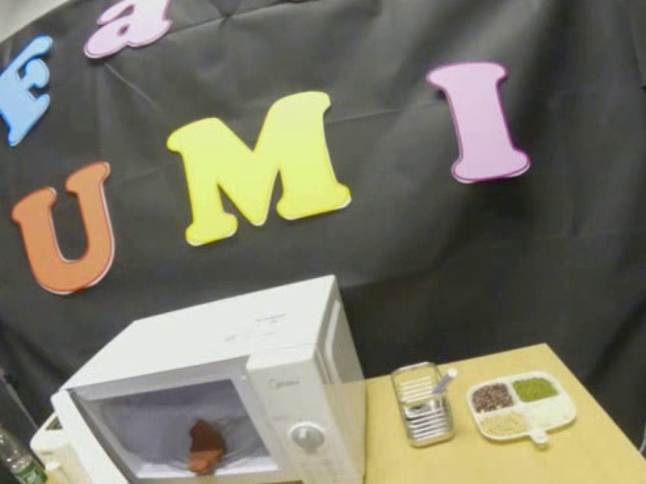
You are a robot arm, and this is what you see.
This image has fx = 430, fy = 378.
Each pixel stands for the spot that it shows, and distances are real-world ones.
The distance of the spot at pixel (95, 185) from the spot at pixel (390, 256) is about 70.3 centimeters.
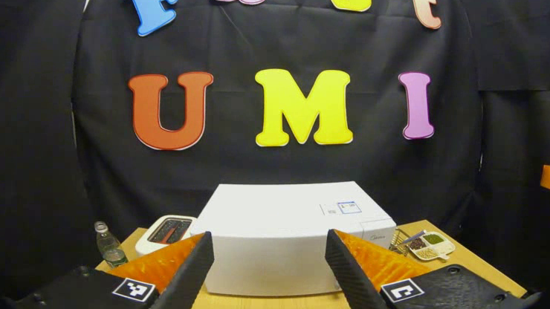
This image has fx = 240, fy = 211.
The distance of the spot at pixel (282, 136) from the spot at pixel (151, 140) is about 44.9 centimeters.
